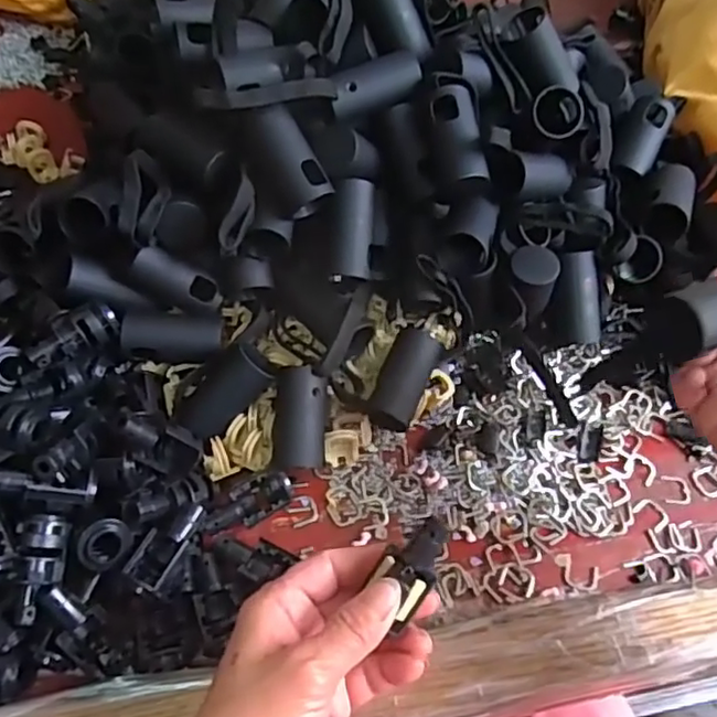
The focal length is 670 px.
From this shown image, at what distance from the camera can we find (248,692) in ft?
0.80

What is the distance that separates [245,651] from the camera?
0.26 metres

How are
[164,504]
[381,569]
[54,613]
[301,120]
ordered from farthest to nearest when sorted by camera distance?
1. [301,120]
2. [164,504]
3. [54,613]
4. [381,569]

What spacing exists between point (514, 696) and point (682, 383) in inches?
7.24

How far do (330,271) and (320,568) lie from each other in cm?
19.2

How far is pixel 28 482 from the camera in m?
0.34

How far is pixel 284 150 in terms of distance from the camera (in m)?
0.40

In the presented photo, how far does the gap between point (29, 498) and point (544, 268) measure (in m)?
0.32

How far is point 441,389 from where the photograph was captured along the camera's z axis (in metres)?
0.46

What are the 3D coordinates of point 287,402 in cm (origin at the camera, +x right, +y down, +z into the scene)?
(-4.4, 2.7, 41.3)

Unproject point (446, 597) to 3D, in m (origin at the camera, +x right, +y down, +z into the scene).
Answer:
(0.050, 0.135, 0.382)

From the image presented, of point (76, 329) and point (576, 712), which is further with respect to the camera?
point (576, 712)

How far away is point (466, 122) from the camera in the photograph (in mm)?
402

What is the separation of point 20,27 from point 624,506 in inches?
27.54

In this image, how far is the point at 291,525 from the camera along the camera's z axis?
0.40 metres

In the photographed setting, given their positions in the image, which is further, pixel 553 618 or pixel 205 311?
pixel 205 311

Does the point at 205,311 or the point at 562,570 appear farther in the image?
the point at 205,311

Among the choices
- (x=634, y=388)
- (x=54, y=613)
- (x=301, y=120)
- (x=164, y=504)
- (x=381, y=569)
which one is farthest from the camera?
(x=634, y=388)

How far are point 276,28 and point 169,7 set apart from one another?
7.1 cm

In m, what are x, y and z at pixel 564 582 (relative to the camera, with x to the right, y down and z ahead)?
(0.119, 0.130, 0.390)

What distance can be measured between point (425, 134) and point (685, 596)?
307 millimetres

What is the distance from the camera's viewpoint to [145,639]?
34.7cm

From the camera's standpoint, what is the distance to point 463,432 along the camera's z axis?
0.44 metres
